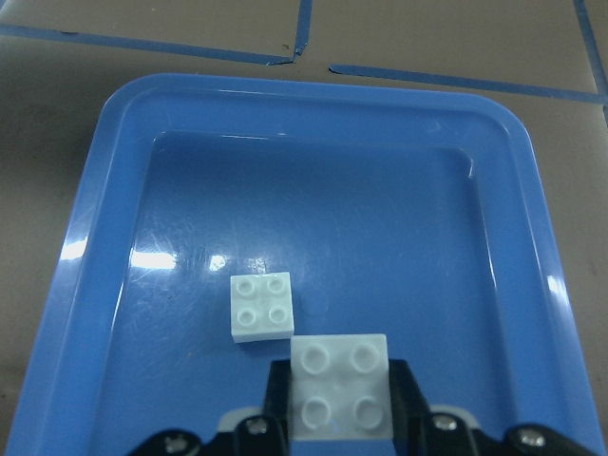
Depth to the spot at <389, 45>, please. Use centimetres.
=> around 34.8 centimetres
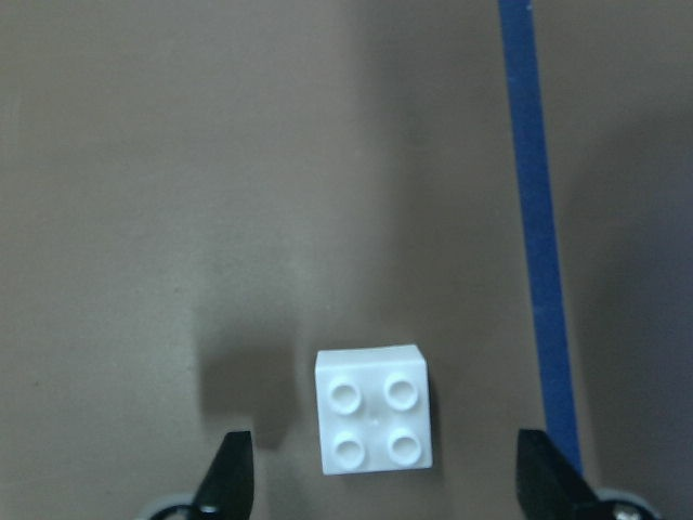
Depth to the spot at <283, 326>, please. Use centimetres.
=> around 16.4 centimetres
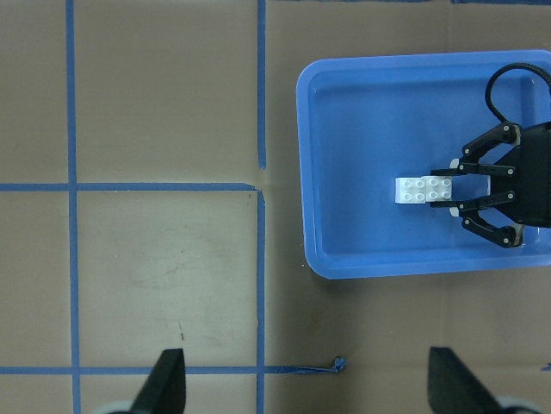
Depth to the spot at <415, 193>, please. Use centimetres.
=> around 49.7 centimetres
